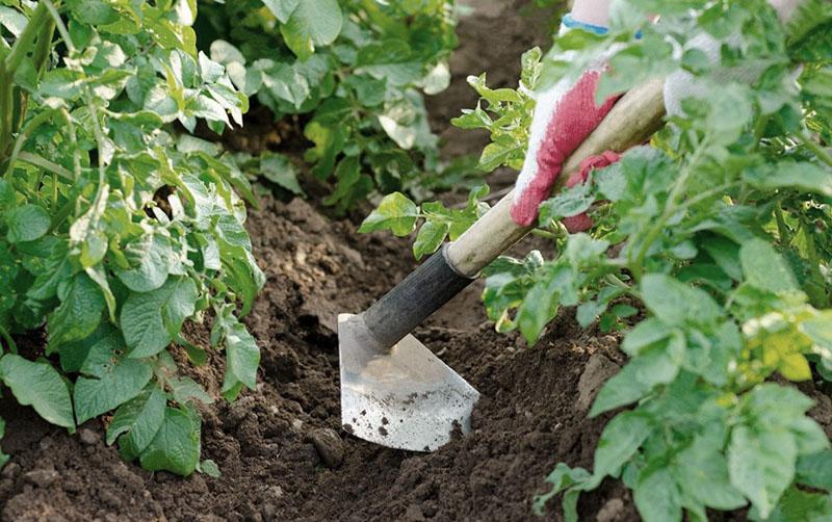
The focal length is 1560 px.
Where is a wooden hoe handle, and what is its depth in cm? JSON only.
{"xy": [502, 226], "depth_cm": 132.8}
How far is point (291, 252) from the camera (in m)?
1.705
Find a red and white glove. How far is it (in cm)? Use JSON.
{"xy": [555, 138], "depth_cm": 127.9}
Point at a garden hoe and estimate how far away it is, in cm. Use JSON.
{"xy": [400, 361], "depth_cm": 145.6}
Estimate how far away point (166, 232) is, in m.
1.229
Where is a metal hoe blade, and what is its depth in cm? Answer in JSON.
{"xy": [398, 391], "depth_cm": 142.4}
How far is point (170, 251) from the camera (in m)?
1.234
